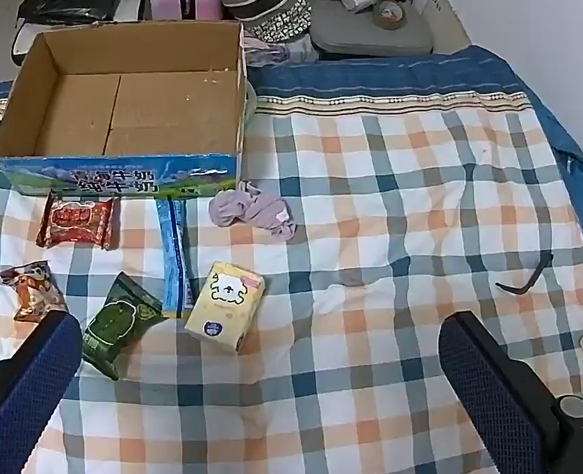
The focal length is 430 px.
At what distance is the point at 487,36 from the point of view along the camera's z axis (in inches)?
39.94

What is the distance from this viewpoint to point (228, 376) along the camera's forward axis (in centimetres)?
55.3

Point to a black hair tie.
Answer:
[534,276]

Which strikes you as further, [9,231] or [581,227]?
[581,227]

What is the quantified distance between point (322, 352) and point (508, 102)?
618 mm

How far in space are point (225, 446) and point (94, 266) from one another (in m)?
0.312

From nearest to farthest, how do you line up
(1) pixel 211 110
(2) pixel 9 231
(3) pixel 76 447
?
1. (3) pixel 76 447
2. (2) pixel 9 231
3. (1) pixel 211 110

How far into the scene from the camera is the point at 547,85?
0.827 m

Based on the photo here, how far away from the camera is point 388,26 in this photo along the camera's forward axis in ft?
4.139

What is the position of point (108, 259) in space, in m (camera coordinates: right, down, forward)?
(-0.264, 0.037, 0.584)

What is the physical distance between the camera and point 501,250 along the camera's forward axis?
0.674 m

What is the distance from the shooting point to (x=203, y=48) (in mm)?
648

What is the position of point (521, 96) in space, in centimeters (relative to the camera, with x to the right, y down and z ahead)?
(49.3, -28.0, 78.0)

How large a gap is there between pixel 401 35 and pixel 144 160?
43.28 inches

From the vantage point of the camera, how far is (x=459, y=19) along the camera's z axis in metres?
1.130

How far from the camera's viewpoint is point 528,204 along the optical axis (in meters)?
0.701

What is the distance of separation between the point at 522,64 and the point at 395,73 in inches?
15.89

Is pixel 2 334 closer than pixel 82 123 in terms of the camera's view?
Yes
